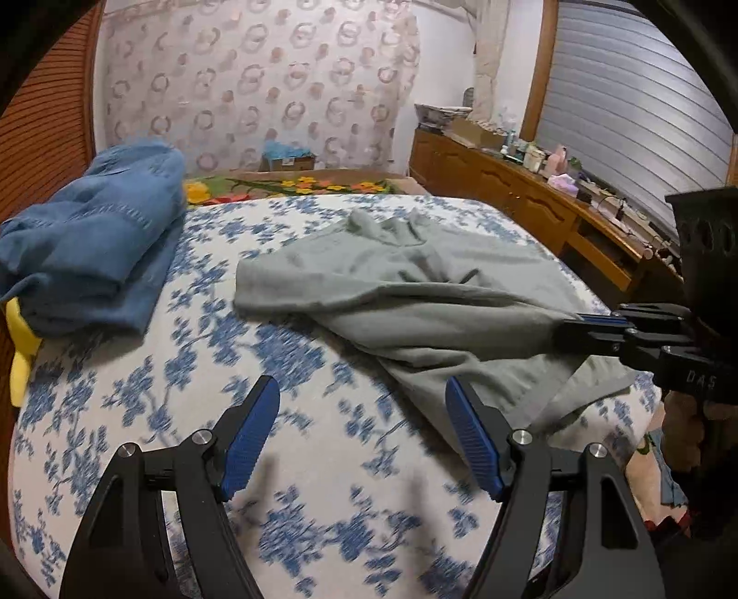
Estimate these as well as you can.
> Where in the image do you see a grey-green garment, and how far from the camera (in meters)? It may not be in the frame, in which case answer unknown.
(415, 295), 0.18 m
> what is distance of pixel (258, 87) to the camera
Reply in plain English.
I'd say 1.33 m.
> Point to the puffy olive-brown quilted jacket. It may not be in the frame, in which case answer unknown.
unknown
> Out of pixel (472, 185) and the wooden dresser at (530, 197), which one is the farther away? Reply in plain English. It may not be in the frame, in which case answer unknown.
Probably pixel (472, 185).
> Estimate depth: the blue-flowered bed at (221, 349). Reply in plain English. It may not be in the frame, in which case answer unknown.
Estimated at 0.17 m.
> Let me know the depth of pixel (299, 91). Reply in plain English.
That's 1.45 m.
